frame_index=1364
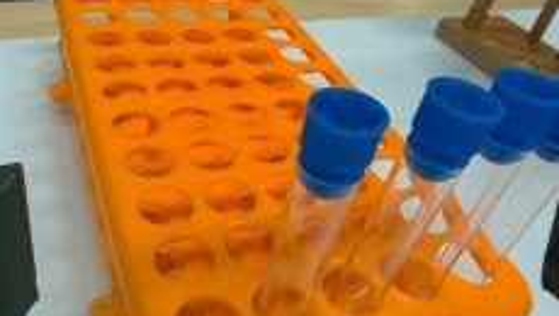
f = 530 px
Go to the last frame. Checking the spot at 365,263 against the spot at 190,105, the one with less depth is the spot at 365,263.
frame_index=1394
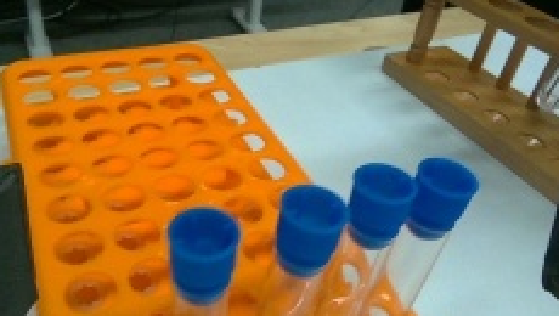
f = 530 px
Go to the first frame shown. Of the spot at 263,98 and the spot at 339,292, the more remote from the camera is the spot at 263,98.
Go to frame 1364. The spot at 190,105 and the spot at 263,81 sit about 4.6 centimetres from each other.
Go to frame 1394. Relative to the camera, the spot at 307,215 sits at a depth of 12.5 centimetres.
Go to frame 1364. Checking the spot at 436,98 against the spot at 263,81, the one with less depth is the spot at 436,98.
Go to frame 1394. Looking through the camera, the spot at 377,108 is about 40.2 centimetres away.
